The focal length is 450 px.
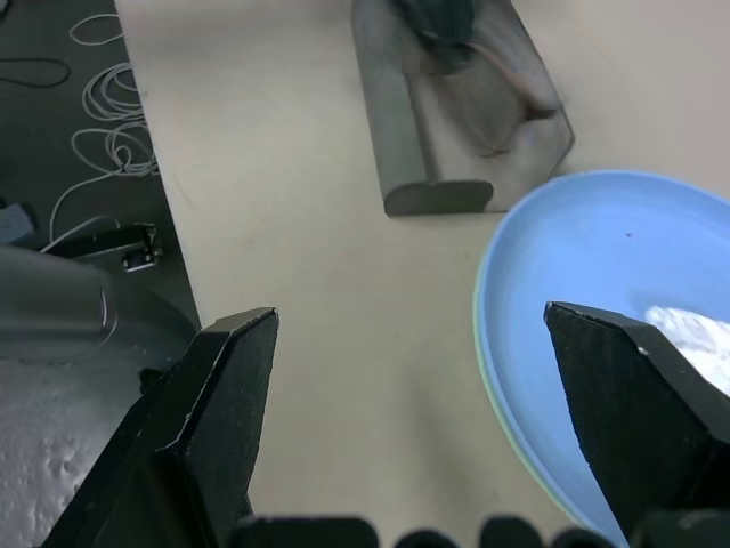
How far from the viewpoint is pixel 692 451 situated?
0.202ft

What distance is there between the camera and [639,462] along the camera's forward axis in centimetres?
7.1

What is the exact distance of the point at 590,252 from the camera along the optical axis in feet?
0.759

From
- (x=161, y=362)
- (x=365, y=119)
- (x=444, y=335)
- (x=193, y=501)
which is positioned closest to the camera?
(x=193, y=501)

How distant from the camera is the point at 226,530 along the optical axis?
0.226 feet

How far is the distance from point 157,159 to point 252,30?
110 millimetres

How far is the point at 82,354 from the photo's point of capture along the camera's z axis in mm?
432

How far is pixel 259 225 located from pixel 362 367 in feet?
0.286

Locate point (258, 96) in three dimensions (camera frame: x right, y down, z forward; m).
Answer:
(-0.057, -0.103, 0.260)

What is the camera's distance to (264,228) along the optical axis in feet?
0.741

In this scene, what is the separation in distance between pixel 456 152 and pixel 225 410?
199 millimetres

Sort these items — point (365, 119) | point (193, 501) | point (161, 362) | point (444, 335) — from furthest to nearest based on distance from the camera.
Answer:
point (161, 362) > point (365, 119) > point (444, 335) > point (193, 501)

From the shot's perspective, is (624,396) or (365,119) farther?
(365,119)

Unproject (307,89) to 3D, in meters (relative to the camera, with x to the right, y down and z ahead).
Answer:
(-0.030, -0.109, 0.265)

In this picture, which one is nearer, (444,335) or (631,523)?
(631,523)

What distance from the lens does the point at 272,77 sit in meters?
0.266

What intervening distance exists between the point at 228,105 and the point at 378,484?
21.3cm

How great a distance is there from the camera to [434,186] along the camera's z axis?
0.742 feet

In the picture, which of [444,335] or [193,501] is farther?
[444,335]

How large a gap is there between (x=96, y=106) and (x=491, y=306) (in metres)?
1.285

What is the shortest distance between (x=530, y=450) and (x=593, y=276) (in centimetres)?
10.9

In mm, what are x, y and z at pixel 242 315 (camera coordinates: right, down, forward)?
(-26, 9, 101)

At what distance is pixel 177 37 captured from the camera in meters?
0.275
